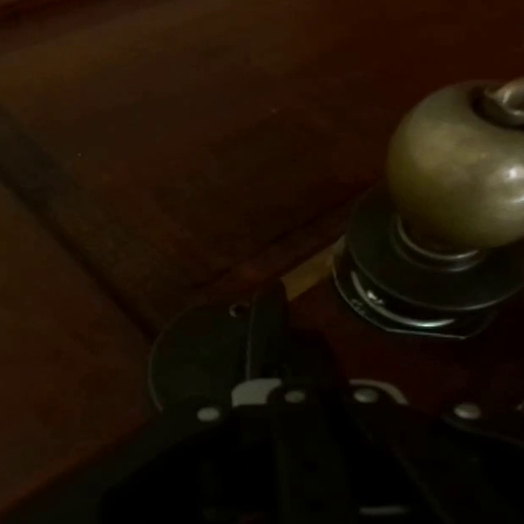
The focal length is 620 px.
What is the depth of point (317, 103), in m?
0.345
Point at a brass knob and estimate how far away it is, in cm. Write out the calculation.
Position in the image: (482, 154)
Endpoints: (453, 86), (505, 244)
Apparent span = √((505 - 453)² + (244 - 86)²) = 166 px
Real span ≈ 5.0 cm
Distance = focal length × real span / apparent span = 620 × 5.0 / 166 = 18.7 cm
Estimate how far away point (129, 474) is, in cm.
10.2
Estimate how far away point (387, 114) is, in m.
0.338
